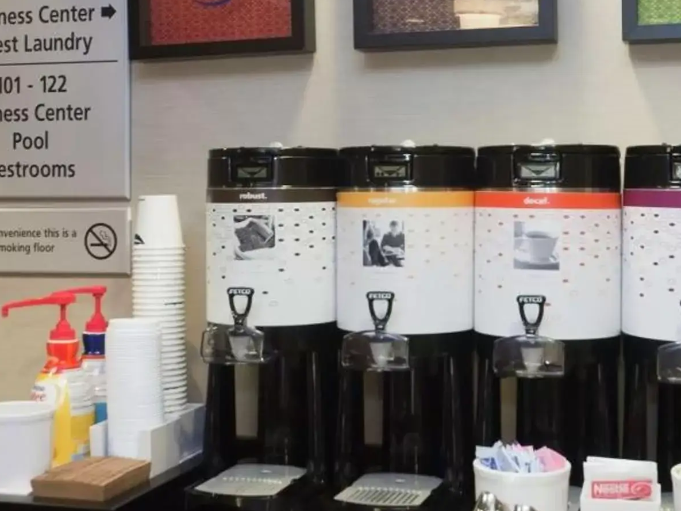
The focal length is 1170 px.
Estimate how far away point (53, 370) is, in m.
1.56
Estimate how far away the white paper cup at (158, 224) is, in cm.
169.2
